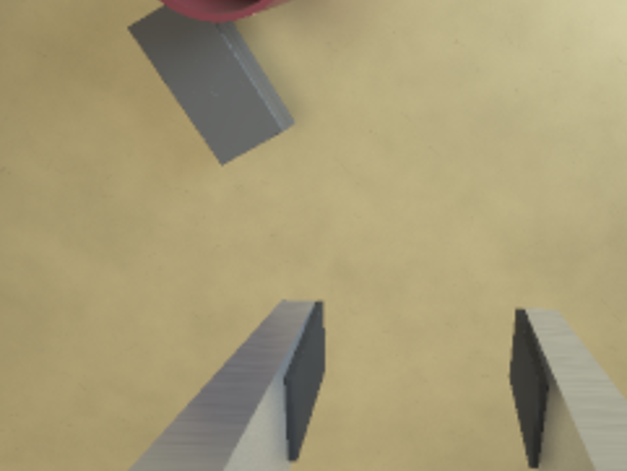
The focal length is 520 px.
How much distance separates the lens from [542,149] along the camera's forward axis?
281 mm

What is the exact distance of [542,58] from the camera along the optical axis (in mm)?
262

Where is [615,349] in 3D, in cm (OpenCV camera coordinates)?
(20.4, 7.8, 32.0)

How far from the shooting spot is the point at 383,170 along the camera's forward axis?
307 mm

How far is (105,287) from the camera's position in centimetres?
37.4

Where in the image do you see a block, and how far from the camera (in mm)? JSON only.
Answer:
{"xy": [214, 81], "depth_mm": 281}

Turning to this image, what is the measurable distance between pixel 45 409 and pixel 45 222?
139mm

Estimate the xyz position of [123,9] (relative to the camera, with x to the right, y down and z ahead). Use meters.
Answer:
(-0.098, -0.125, 0.303)

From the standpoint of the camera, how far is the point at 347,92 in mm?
294

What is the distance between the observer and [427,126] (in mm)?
291

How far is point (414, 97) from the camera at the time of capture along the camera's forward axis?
286 mm

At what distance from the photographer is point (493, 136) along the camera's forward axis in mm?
285
